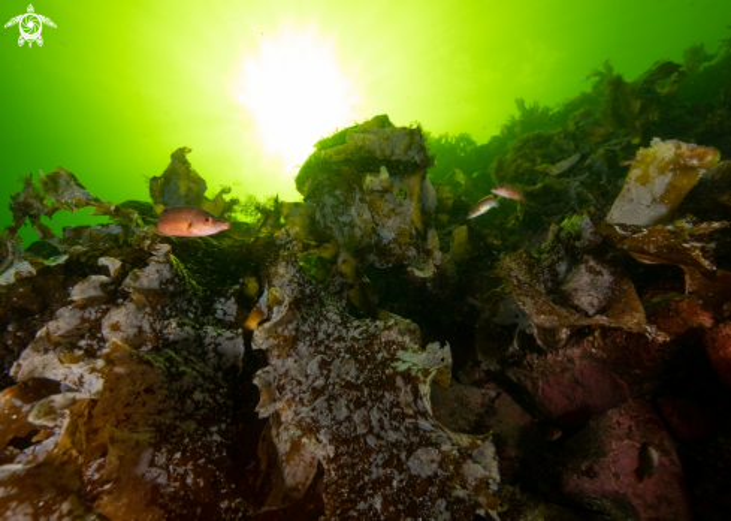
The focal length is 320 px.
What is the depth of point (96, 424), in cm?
39.5
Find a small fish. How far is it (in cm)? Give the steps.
Location: (190, 222)
Edge pixels: (157, 220), (229, 225)
Size in pixels = √((229 − 157)² + (225 − 220)²) = 72 px
Actual size ≈ 14.3 cm
Depth = focal length × actual size ÷ size in pixels = 320 × 14.3 ÷ 72 = 63.6 cm
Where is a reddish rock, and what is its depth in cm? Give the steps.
Location: (570, 385)
Edge pixels: (507, 372), (628, 397)
Size in pixels = √((628 − 507)² + (397 − 372)²) = 124 px
Actual size ≈ 21.4 cm
Depth = focal length × actual size ÷ size in pixels = 320 × 21.4 ÷ 124 = 55.2 cm
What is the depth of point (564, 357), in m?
0.57
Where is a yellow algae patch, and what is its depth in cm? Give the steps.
Location: (659, 181)
Edge pixels: (609, 222), (707, 147)
Size in pixels = √((707 − 609)² + (222 − 147)²) = 123 px
Actual size ≈ 23.8 cm
Depth = focal length × actual size ÷ size in pixels = 320 × 23.8 ÷ 123 = 61.9 cm
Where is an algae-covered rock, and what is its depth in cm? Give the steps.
Location: (371, 192)
Edge pixels: (352, 128), (395, 264)
Size in pixels = √((395 − 352)² + (264 − 128)²) = 143 px
Actual size ≈ 32.1 cm
Depth = focal length × actual size ÷ size in pixels = 320 × 32.1 ÷ 143 = 71.8 cm
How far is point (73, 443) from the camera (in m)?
0.39
